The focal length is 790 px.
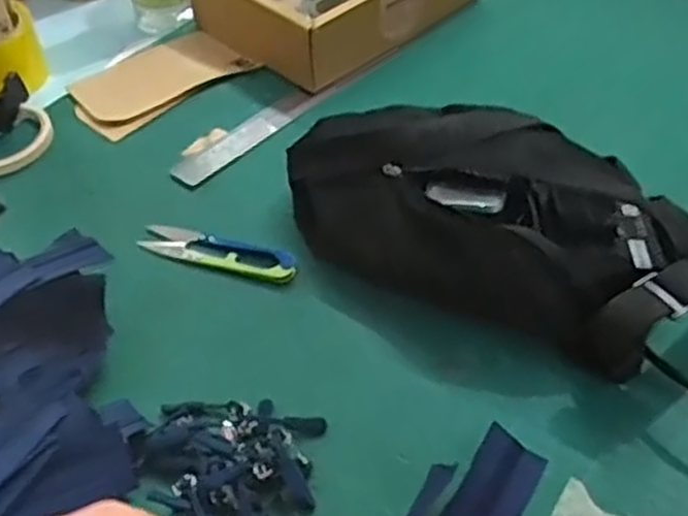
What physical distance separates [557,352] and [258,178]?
0.267m

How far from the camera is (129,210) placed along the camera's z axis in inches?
23.61

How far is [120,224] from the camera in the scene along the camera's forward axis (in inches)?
23.16

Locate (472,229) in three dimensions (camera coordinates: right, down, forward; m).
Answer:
(0.079, -0.017, 0.485)

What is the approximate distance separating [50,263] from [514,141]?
31.3cm

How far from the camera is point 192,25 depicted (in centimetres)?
77.6

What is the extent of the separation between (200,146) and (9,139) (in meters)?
0.163

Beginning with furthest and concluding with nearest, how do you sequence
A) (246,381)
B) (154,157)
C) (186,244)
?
1. (154,157)
2. (186,244)
3. (246,381)

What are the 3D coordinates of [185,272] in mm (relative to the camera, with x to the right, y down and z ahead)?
(-111, 10, 559)

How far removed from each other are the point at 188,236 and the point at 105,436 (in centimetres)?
17.4

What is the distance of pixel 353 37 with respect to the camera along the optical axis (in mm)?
691

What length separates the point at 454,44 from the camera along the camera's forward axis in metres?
0.764

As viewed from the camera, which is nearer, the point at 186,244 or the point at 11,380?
the point at 11,380

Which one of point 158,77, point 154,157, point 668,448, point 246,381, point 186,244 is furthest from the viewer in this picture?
point 158,77

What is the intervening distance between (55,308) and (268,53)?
32.3 cm

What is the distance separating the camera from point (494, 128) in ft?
1.734

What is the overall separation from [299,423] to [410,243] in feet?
0.437

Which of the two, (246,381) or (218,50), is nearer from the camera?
(246,381)

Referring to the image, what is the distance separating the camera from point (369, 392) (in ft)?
1.606

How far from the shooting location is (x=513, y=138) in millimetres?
526

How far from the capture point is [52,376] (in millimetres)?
484

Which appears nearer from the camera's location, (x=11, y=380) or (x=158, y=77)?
(x=11, y=380)

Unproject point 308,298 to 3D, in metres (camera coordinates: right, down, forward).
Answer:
(-0.024, 0.028, 0.542)
